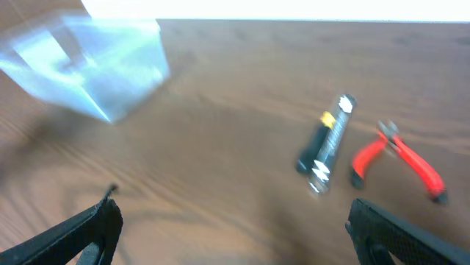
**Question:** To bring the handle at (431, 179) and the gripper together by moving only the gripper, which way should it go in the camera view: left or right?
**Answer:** right

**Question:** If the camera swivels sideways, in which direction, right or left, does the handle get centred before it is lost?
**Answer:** right

